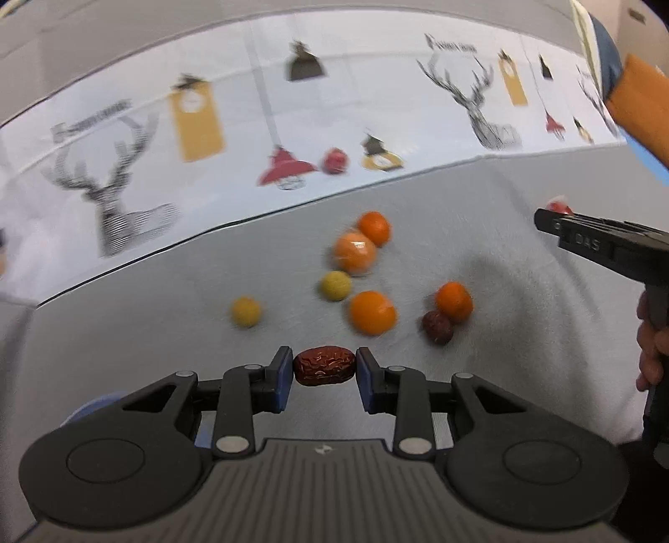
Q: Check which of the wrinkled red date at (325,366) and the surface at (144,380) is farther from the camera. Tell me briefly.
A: The surface at (144,380) is deeper.
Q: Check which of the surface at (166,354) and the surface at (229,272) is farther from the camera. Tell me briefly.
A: The surface at (229,272) is deeper.
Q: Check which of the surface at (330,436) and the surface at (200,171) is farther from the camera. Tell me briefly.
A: The surface at (200,171) is deeper.
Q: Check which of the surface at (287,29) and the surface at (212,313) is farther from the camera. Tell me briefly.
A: The surface at (287,29) is deeper.
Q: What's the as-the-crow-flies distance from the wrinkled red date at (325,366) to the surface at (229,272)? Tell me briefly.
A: 0.210 m
